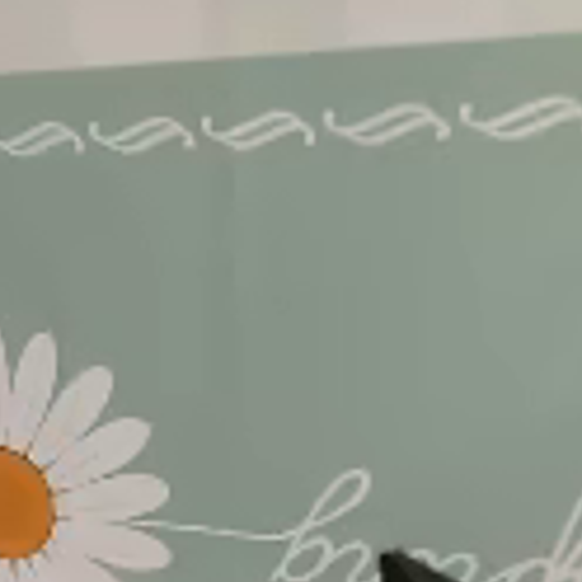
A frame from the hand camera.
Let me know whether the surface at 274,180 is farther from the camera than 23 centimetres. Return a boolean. true
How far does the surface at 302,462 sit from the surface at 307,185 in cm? 8.4
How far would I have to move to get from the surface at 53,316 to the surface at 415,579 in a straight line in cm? 19.5
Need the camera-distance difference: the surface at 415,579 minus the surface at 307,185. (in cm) -13.3
